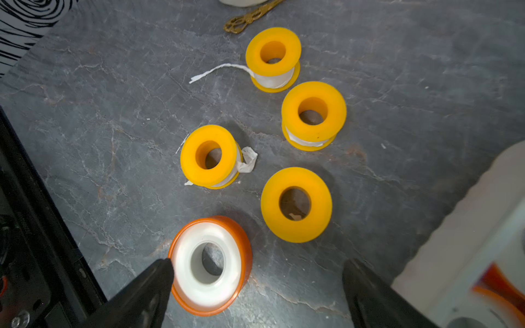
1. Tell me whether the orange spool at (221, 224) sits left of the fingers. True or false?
True
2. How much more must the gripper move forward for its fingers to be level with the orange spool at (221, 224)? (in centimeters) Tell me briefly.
Close to 5.8 centimetres.
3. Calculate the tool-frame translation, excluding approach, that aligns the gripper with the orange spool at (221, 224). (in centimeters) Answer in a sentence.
Move the gripper 3.2 centimetres to the left and 2.8 centimetres down.
